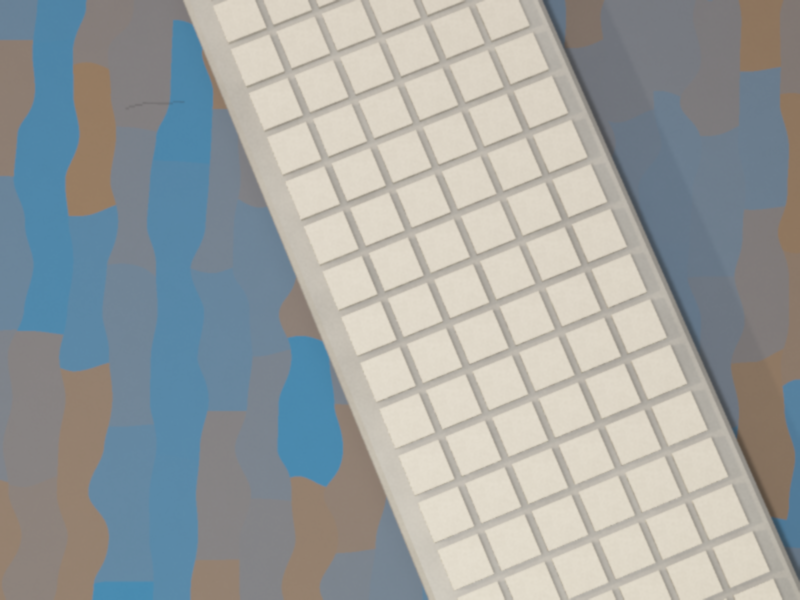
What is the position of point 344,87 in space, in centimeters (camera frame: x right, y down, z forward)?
(-2.1, -8.2, 82.9)

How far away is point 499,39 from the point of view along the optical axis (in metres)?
0.836

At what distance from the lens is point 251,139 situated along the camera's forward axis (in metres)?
0.828

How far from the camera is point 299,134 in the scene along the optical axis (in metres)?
0.826

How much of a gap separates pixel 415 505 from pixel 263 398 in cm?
7.3

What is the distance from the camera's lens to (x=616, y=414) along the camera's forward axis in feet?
2.655

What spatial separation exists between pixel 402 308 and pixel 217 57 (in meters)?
0.123

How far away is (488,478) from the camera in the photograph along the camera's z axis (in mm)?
802

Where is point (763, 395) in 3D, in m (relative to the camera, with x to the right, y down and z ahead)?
(0.140, 0.037, 0.825)

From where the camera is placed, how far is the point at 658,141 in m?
0.844

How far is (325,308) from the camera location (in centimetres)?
81.6

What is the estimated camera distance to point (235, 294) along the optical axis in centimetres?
83.1

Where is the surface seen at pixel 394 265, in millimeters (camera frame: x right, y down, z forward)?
(-2, -13, 816)

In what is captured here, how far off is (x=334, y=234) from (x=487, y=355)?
0.244 ft

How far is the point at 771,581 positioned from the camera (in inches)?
31.30

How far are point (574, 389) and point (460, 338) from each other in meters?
0.047

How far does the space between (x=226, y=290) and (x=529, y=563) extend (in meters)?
0.157

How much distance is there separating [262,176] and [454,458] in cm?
13.1

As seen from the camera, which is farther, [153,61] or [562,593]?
[153,61]
